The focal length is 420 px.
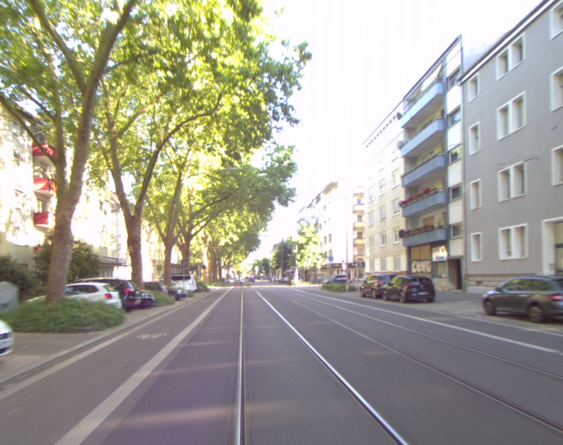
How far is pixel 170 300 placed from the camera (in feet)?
80.1

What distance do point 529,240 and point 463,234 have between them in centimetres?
718

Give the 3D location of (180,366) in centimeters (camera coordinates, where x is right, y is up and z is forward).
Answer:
(-193, -273, 756)

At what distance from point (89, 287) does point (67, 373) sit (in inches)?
386

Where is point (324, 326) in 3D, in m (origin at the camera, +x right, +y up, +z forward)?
(1.27, -3.22, 12.68)

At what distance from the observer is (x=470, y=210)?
96.0ft

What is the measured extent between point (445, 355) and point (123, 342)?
26.5 feet

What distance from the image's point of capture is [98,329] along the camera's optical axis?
12177 millimetres

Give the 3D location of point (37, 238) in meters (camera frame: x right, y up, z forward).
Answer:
(-20.26, -1.36, 33.15)

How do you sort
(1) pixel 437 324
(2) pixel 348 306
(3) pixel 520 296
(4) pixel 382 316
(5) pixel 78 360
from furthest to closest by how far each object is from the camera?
(2) pixel 348 306 > (4) pixel 382 316 > (3) pixel 520 296 > (1) pixel 437 324 > (5) pixel 78 360

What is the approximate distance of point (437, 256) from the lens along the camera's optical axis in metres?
34.1

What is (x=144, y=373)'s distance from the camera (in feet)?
23.0

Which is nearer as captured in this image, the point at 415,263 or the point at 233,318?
the point at 233,318

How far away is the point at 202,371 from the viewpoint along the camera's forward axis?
7095 mm

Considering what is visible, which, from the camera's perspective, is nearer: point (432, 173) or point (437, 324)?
point (437, 324)

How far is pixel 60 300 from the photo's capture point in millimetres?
13311

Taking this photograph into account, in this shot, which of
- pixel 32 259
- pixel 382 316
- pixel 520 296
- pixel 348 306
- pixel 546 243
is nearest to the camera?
pixel 520 296

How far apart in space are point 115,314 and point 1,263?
13.5 metres

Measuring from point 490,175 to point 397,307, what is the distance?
11.9m

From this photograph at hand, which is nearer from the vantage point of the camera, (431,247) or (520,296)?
(520,296)

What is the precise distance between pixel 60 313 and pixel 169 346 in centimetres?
509

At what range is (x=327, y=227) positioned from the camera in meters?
77.4

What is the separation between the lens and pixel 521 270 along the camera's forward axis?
23.8m
